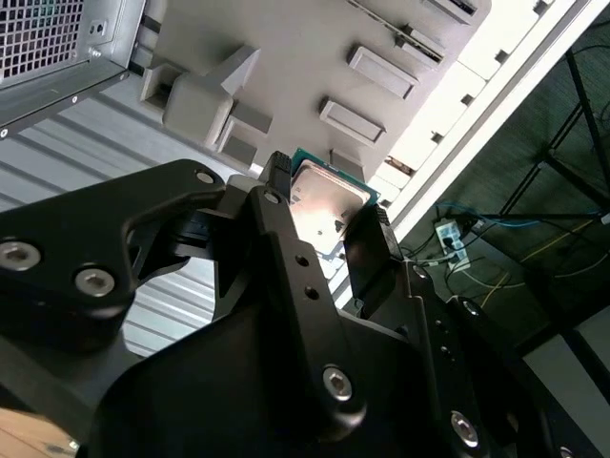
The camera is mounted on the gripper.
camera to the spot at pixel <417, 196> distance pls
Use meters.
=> I'd say 0.381 meters.
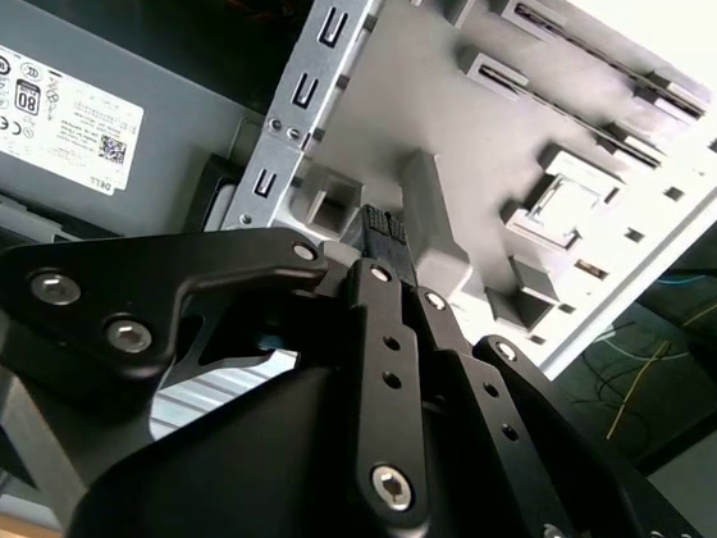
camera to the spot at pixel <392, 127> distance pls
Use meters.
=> I'd say 0.348 meters.
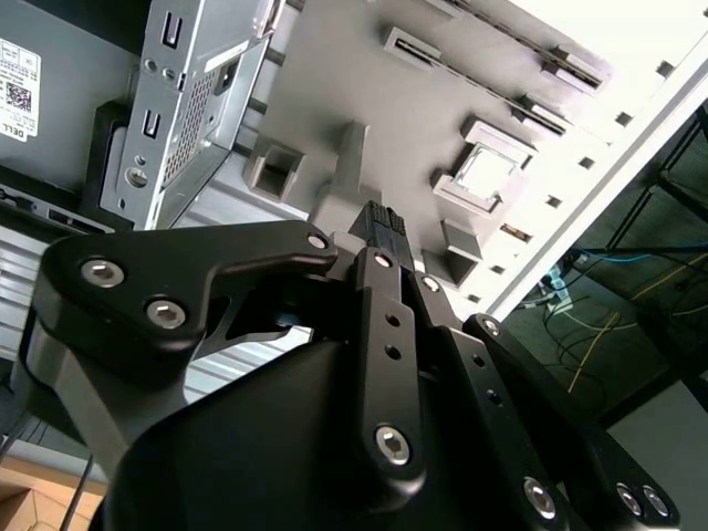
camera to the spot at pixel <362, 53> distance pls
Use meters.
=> I'd say 0.312 meters.
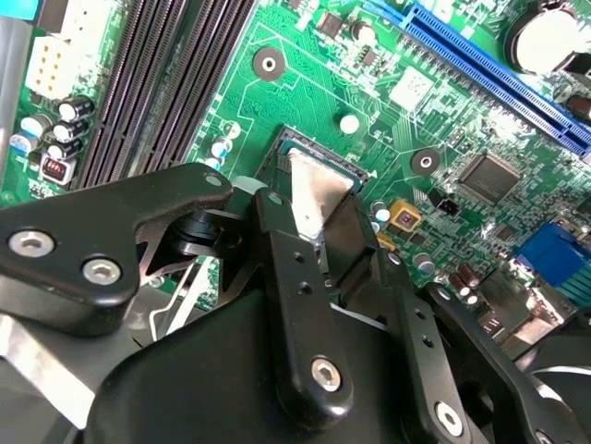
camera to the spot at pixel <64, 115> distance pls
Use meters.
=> I'd say 0.134 meters.
